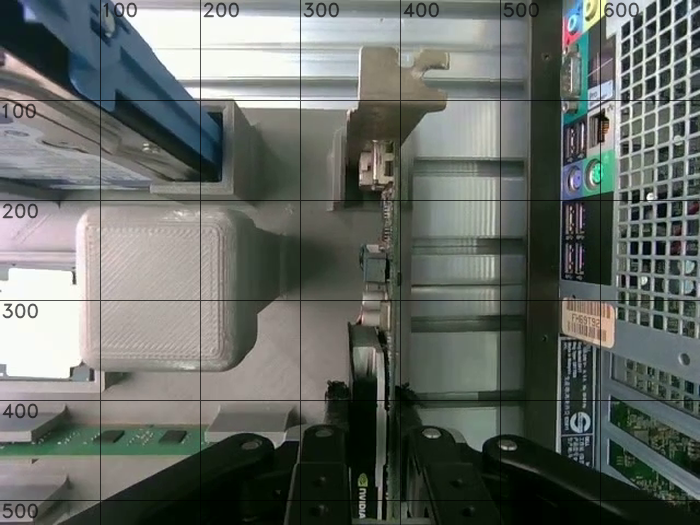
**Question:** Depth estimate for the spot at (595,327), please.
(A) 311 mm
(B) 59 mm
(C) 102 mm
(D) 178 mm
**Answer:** D

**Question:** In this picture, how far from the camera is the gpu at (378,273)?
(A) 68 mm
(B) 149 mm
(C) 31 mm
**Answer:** B

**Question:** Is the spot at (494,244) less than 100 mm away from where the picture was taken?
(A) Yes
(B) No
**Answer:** B

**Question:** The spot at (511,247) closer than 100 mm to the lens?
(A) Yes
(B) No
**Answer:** B

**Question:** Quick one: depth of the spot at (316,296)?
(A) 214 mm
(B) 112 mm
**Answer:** A

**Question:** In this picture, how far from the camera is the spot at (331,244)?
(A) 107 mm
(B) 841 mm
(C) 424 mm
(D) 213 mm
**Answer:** D

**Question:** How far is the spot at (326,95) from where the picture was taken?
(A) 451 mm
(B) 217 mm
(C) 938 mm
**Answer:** B

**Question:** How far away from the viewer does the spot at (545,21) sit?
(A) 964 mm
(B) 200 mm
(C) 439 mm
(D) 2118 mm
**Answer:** B

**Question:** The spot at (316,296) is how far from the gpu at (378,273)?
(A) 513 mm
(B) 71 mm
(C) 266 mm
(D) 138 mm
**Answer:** B

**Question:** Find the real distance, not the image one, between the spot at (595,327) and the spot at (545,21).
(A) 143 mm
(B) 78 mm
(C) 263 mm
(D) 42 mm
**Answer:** A

